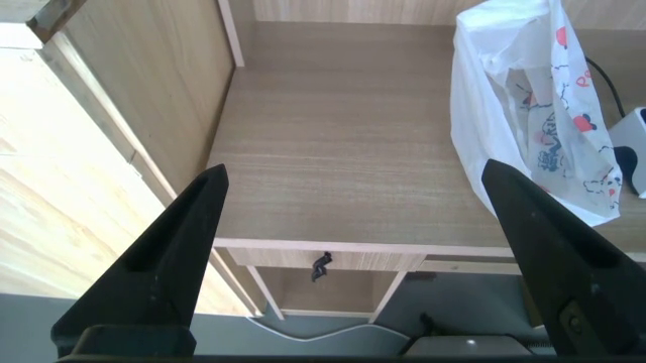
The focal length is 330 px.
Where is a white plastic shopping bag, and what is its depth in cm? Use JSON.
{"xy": [526, 110], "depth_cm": 51.6}
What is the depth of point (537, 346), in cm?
96.5
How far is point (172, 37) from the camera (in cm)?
37.3
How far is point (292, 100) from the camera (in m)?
0.530
